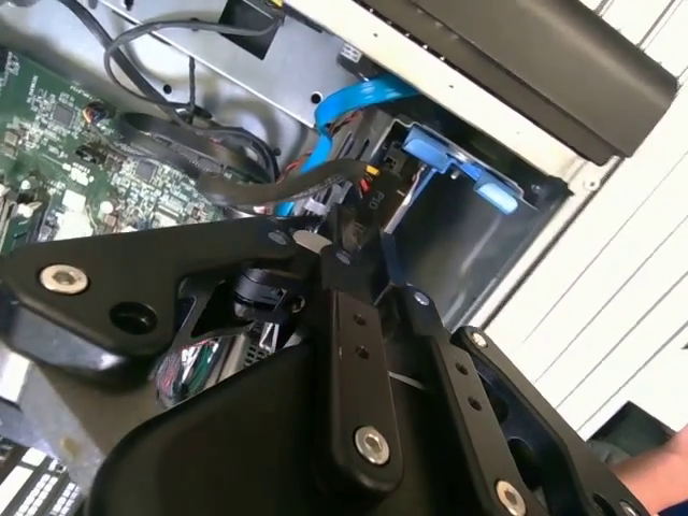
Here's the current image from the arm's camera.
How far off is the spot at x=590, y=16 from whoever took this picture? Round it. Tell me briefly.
About 0.13 meters.
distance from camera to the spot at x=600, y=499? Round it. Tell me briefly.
About 0.08 meters from the camera.
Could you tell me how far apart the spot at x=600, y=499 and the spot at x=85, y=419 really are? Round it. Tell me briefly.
About 0.09 meters.
